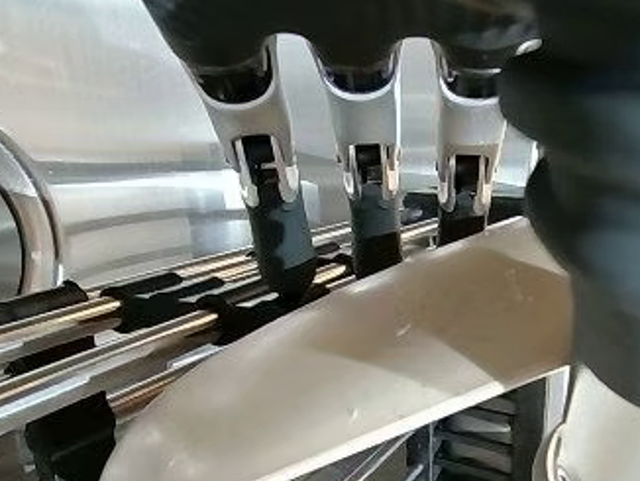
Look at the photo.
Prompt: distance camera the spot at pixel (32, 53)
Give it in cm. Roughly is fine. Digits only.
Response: 33

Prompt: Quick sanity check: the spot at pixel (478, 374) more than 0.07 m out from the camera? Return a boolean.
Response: True

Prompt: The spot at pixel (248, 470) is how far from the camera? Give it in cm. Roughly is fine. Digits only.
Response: 11

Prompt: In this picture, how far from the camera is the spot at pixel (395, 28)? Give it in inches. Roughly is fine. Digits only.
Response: 4

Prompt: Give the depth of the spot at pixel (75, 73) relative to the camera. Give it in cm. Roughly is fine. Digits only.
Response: 35

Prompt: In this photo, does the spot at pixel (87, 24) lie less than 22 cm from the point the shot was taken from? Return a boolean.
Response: False

